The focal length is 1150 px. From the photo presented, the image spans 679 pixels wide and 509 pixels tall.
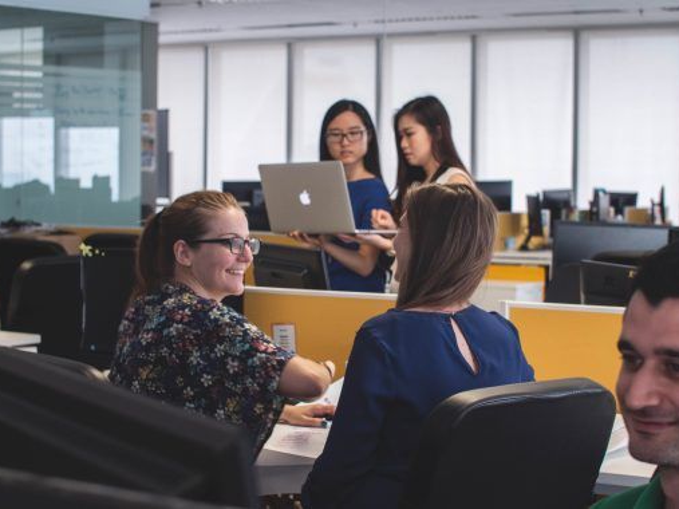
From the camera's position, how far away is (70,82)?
8.00m

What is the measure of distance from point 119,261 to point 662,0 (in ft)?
24.7

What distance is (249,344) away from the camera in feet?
7.42

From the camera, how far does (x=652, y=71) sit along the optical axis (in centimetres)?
1185

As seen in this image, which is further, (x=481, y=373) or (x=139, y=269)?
(x=139, y=269)

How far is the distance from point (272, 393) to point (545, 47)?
413 inches

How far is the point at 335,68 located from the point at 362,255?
30.7ft

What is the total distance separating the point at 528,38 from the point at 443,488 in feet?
36.0

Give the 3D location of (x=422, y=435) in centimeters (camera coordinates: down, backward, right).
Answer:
(27, -174, 13)

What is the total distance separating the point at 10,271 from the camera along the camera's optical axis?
5.46 m

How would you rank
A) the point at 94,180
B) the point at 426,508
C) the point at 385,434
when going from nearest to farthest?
the point at 426,508 < the point at 385,434 < the point at 94,180

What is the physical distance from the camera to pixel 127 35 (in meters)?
8.21

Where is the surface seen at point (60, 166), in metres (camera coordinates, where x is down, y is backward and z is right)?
(-0.62, -8.10, -1.96)

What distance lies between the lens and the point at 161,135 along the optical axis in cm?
1125

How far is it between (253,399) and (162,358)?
21cm

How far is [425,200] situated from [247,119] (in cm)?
1135

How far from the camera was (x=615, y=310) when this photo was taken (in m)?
2.79

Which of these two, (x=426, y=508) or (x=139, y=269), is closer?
(x=426, y=508)

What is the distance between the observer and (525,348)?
291cm

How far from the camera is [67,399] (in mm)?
452

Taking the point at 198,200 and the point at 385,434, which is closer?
the point at 385,434

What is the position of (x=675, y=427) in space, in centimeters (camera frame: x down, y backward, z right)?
(18, -118, 35)

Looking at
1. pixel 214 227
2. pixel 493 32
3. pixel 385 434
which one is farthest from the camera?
pixel 493 32
